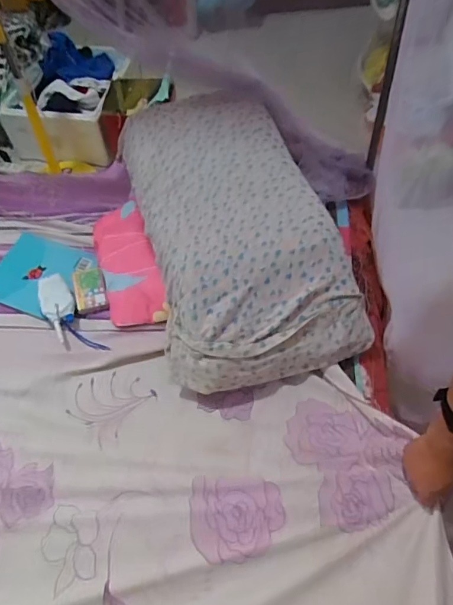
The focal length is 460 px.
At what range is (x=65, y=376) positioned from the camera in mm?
845

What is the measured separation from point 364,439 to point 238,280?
327 mm

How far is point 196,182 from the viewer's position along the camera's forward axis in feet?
2.88

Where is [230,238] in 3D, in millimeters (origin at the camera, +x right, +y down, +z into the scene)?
(7, -110, 788)

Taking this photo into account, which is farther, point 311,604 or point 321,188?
point 321,188

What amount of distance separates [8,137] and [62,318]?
1417 mm

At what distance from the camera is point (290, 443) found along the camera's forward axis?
751mm

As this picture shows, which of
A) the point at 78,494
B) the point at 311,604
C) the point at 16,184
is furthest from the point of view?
the point at 16,184

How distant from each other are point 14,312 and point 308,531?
695mm

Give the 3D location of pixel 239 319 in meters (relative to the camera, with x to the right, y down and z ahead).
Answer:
(0.021, 0.029, 0.755)

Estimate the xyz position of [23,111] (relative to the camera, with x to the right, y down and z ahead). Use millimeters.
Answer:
(-800, -751, 1811)

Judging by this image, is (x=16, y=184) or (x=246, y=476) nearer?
(x=246, y=476)

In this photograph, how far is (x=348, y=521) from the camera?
0.66 metres

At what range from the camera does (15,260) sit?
100.7cm

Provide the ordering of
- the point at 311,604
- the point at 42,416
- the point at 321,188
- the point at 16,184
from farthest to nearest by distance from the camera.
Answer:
the point at 16,184
the point at 321,188
the point at 42,416
the point at 311,604

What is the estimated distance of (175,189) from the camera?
0.87 m

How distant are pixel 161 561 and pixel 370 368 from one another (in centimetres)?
46.9

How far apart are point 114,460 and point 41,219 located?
0.60 m

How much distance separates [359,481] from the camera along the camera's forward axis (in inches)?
27.05

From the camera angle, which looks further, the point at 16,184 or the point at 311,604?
the point at 16,184

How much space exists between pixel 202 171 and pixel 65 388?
0.48 meters

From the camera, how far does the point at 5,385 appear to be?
847mm

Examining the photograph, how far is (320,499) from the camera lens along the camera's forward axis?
2.205ft
